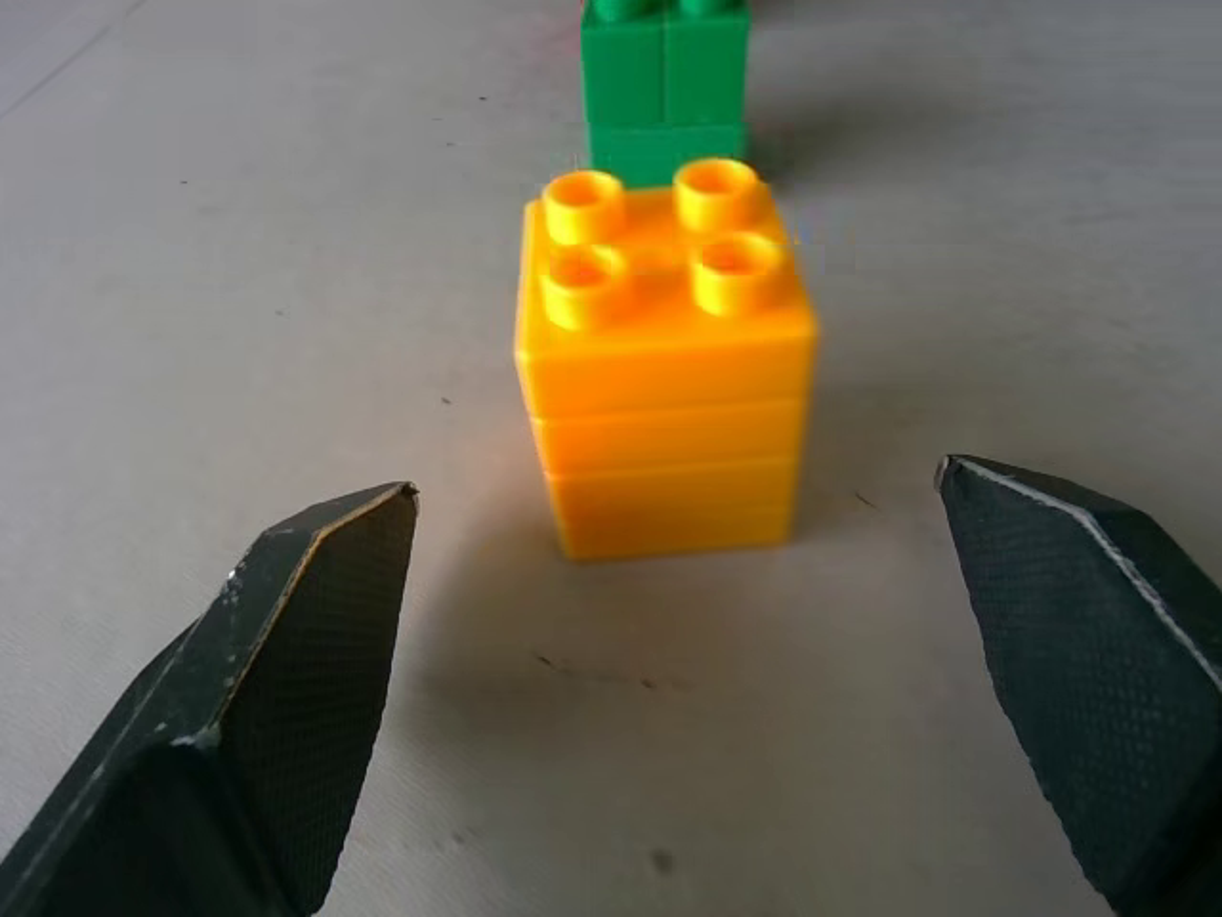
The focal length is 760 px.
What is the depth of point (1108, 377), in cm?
11.9
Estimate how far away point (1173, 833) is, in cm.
6.0
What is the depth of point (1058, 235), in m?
0.142
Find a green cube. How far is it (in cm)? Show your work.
Location: (621, 29)
Endpoints: (583, 63), (661, 63)
Size in the image = 661 − 583 = 78 px
True size ≈ 1.5 cm
Distance from the camera = focal length × true size ÷ size in the image = 760 × 1.5 ÷ 78 = 14.6 cm
